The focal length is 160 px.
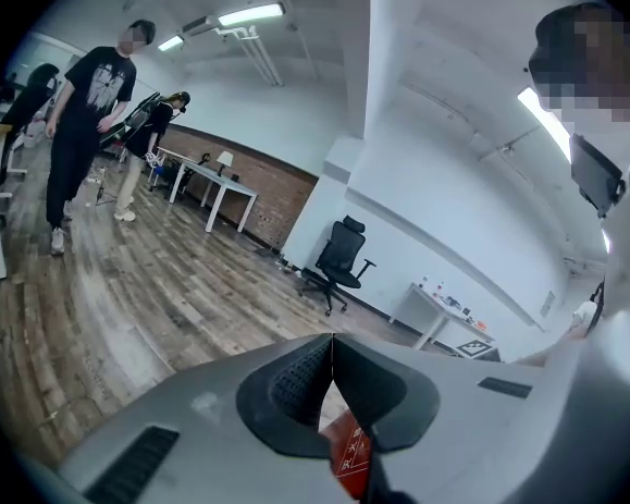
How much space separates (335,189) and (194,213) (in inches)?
92.28

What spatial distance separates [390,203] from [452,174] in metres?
1.110

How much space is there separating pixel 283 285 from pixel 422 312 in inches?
87.97

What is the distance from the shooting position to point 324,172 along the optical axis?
2234mm

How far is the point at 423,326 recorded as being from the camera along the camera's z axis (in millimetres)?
2285

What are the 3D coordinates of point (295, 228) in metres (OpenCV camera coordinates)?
(-0.289, -0.352, 2.410)

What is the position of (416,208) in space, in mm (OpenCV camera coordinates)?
(1424, -628, 2050)

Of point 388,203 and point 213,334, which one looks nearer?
point 213,334

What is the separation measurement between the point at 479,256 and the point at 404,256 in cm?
127.5

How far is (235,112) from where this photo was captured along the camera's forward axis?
8.263 ft

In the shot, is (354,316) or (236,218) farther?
(236,218)

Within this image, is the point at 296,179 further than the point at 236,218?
No

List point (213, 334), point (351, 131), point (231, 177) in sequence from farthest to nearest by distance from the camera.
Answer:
point (231, 177) → point (351, 131) → point (213, 334)

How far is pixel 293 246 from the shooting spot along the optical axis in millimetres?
2442

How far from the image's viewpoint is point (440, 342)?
219.6 cm

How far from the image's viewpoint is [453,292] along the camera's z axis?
2.112m

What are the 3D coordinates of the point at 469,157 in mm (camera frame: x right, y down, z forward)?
(2368, -1510, 1726)

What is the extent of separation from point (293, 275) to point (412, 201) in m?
2.004

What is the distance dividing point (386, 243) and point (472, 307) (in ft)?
6.497

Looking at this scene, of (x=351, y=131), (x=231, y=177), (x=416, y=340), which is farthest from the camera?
(x=231, y=177)

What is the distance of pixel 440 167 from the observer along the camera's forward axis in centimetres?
188.0

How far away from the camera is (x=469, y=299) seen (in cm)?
203.8

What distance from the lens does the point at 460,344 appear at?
82.43 inches
